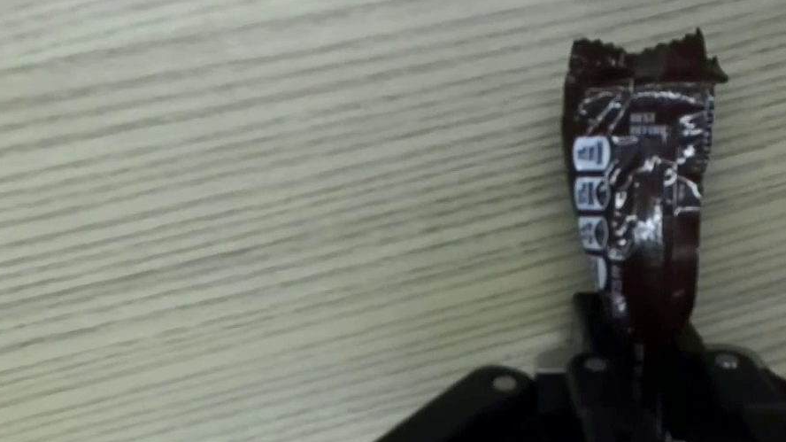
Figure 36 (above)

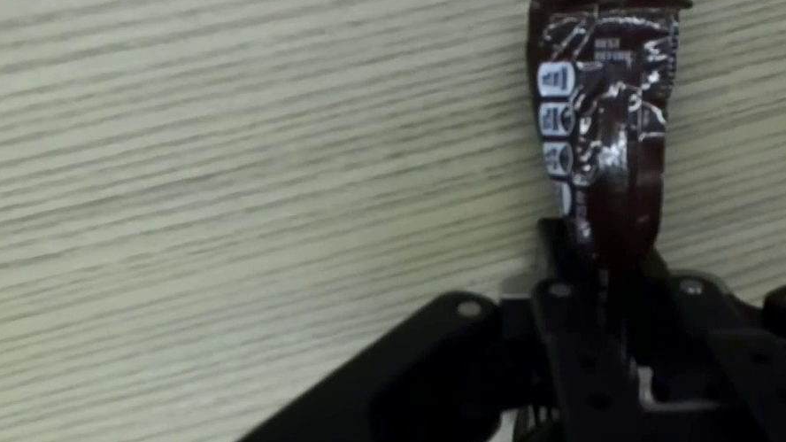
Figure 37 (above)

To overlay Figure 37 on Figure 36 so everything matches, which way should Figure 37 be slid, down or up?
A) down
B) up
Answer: A)
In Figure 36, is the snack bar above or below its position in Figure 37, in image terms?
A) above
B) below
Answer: B)
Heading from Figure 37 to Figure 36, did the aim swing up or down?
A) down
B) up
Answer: B)
